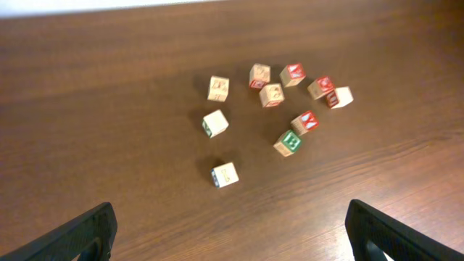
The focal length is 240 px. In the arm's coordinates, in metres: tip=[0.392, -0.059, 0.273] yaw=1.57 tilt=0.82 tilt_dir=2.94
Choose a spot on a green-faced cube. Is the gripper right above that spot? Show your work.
Green-faced cube: pixel (287, 145)
Where the gripper would land: (193, 215)
Offset right in the image ≈ 0.148 m
Offset up in the image ≈ 0.112 m
Image right, in the arm's axes = (cos(yaw), sin(yaw)) = (cos(1.57), sin(1.57)) = (0.001, 1.000)
Image up, in the arm's axes = (-sin(yaw), cos(yaw)) = (-1.000, 0.001)
Move = offset right × image right + offset up × image up = 0.148 × (0.001, 1.000) + 0.112 × (-1.000, 0.001) = (-0.112, 0.148) m
Goal = tip + move = (0.392, -0.059) + (-0.112, 0.148) = (0.280, 0.089) m
Length of the move = √((-0.112)² + 0.148²) = 0.186 m
Lined up (within 0.02 m)? 0.186 ≥ 0.02, so no
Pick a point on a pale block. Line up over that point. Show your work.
Pale block: pixel (225, 175)
Where the gripper would land: (193, 215)
Offset right in the image ≈ 0.043 m
Offset up in the image ≈ 0.058 m
Image right, in the arm's axes = (cos(yaw), sin(yaw)) = (cos(1.57), sin(1.57)) = (0.001, 1.000)
Image up, in the arm's axes = (-sin(yaw), cos(yaw)) = (-1.000, 0.001)
Move = offset right × image right + offset up × image up = 0.043 × (0.001, 1.000) + 0.058 × (-1.000, 0.001) = (-0.058, 0.043) m
Goal = tip + move = (0.392, -0.059) + (-0.058, 0.043) = (0.334, -0.016) m
Length of the move = √((-0.058)² + 0.043²) = 0.072 m
Lined up before moving (within 0.02 m)? 0.072 ≥ 0.02, so no
